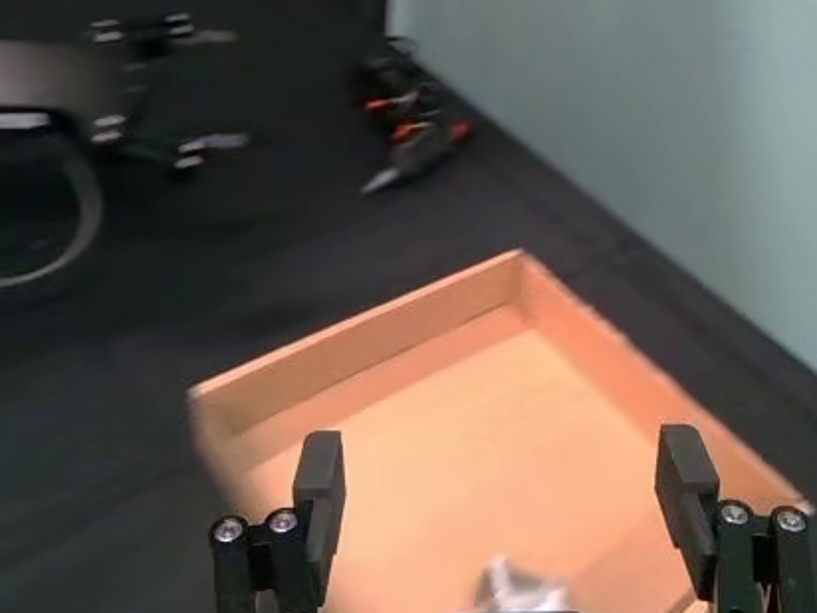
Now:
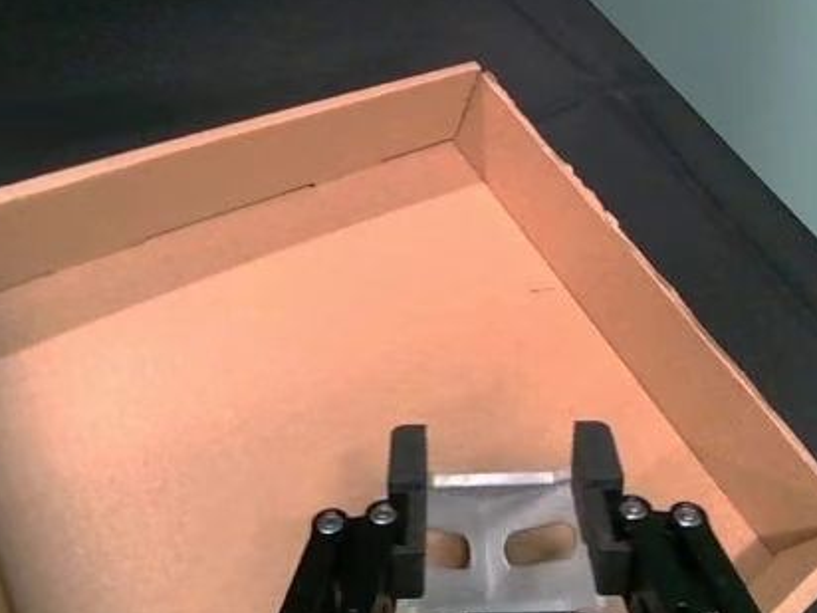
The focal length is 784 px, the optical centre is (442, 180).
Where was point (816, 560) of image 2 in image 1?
hidden
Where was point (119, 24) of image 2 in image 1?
[280, 255]
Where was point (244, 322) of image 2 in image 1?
[397, 432]
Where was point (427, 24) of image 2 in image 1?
[477, 227]
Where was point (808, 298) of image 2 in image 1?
[773, 382]
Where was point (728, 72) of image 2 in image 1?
[715, 226]
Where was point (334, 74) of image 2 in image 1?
[422, 269]
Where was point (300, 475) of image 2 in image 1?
[448, 520]
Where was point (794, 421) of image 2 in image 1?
[771, 465]
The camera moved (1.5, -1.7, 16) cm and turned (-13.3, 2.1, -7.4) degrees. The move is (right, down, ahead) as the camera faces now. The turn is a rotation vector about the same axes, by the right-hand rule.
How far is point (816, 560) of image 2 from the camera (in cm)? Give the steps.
Match in image 1: hidden, so can't triangulate
Depth by eye: about 21.4 cm
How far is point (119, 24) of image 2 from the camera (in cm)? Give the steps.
Match in image 1: (280, 255)
Lens distortion: small
Corrected for the turn = (280, 255) rotated by (13.3, -2.1, 7.4) degrees = (252, 49)
Shift in x = 252 - 119 = 133 px
Pixels from centre = 252 - 442 = -190 px
Depth = (focal length * move right - pixels from centre * move ahead) / shift = (784 * 1.5 - (-190) * 16) / 133 = (1176 - (-3040)) / 133 = 4216 / 133 = 31.7 cm
